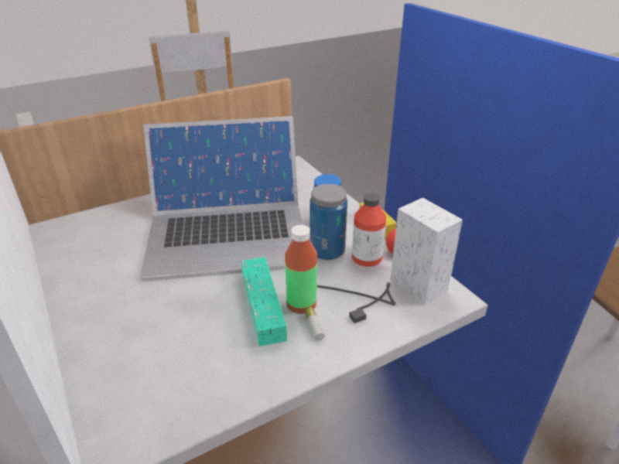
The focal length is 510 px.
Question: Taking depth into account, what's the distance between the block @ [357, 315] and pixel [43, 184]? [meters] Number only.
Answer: 0.807

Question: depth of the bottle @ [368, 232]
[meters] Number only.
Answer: 0.977

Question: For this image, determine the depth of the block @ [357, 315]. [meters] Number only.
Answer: 0.890

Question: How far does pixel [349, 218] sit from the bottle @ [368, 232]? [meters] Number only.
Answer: 0.199

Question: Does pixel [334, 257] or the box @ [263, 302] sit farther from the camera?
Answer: pixel [334, 257]

